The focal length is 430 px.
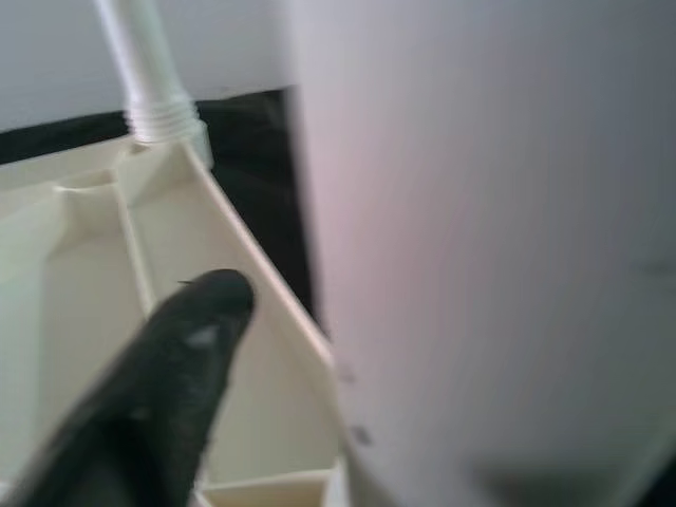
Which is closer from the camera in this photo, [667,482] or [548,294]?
[548,294]

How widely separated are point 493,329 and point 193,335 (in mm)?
47

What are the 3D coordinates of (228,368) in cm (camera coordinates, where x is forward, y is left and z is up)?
(7.6, 1.9, -2.2)

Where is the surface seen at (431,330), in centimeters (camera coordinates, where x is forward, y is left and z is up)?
(6.4, -1.4, -1.2)

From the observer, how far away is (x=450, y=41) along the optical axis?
4.9 centimetres

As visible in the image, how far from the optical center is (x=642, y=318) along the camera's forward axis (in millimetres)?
49

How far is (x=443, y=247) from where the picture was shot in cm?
5.6

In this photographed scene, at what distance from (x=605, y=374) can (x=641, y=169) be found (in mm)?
28

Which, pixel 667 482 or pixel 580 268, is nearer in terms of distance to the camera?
pixel 580 268

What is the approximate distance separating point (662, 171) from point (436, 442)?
0.055 meters

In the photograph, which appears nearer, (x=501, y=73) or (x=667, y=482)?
(x=501, y=73)

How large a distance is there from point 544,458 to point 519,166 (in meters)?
0.050

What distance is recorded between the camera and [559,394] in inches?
2.47

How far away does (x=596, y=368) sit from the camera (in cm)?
5.4

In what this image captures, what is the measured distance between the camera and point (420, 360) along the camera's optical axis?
0.067 m

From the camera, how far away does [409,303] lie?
0.207ft

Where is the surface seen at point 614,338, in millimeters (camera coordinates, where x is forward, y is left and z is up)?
(50, -33, -11)

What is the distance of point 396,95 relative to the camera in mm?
56

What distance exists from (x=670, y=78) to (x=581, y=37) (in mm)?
23

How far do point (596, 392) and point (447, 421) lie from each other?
0.078ft

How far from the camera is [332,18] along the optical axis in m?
0.062
